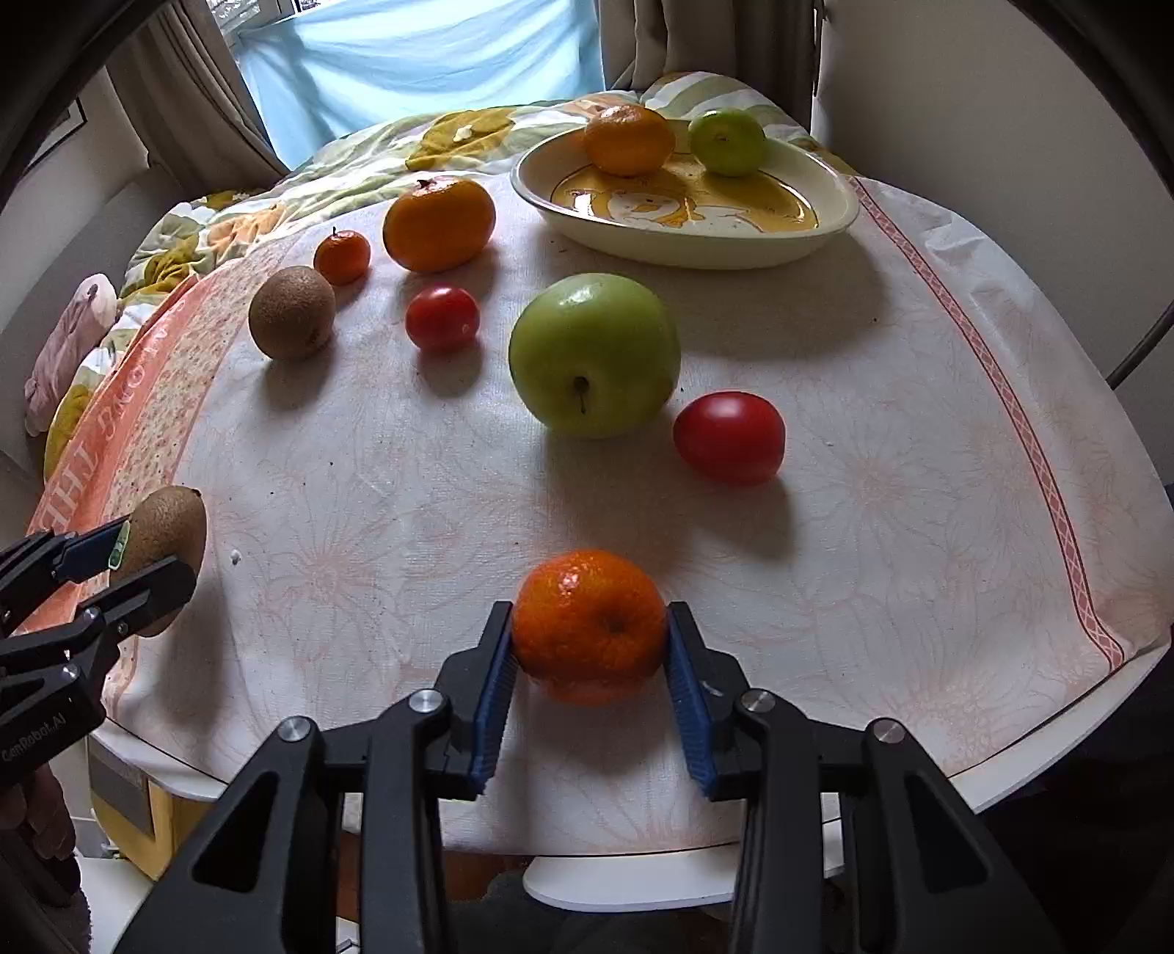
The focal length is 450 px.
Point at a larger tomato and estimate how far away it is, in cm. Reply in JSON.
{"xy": [728, 437], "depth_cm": 12.6}
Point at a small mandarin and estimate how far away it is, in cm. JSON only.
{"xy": [589, 624], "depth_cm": 9.8}
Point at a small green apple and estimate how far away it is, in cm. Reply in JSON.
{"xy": [727, 141], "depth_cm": 20.4}
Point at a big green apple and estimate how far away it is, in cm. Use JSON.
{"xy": [595, 354], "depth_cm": 11.9}
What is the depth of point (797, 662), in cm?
11.6
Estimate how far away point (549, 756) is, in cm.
10.9
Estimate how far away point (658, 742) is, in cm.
10.9
